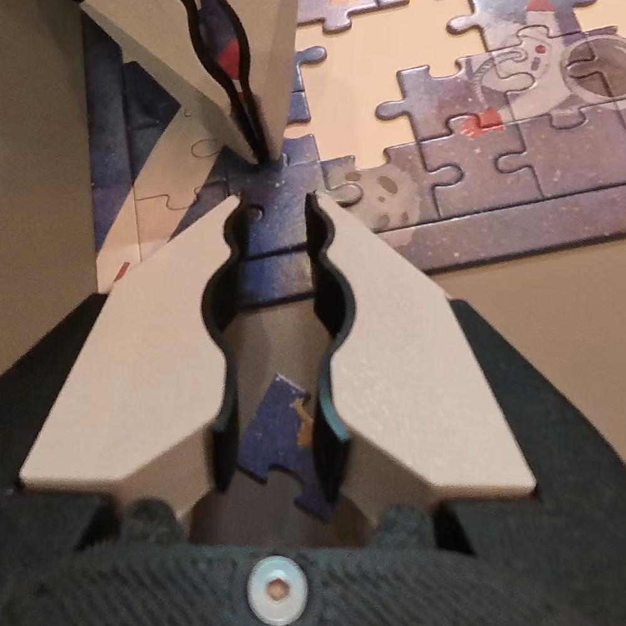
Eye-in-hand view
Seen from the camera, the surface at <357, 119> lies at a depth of 16.1cm.
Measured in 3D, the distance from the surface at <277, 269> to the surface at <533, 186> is 8.3cm.
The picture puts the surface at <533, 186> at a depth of 15.5cm.
